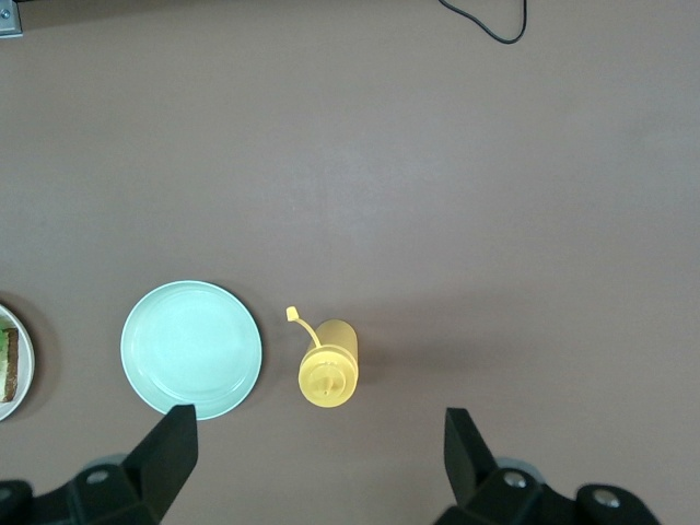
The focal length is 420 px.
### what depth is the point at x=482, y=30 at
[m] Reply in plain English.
The point at x=482, y=30 lies at roughly 0.573 m from the camera.

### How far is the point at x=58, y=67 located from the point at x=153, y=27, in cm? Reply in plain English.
Going straight from the point at x=58, y=67 to the point at x=153, y=27 covers 14.6 cm.

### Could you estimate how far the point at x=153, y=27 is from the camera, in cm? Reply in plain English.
From the lens, the point at x=153, y=27 is about 58.1 cm away.

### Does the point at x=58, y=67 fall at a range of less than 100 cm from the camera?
yes

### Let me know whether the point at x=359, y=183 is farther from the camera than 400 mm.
yes

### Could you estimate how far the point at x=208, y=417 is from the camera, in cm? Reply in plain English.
From the lens, the point at x=208, y=417 is about 59.2 cm away.

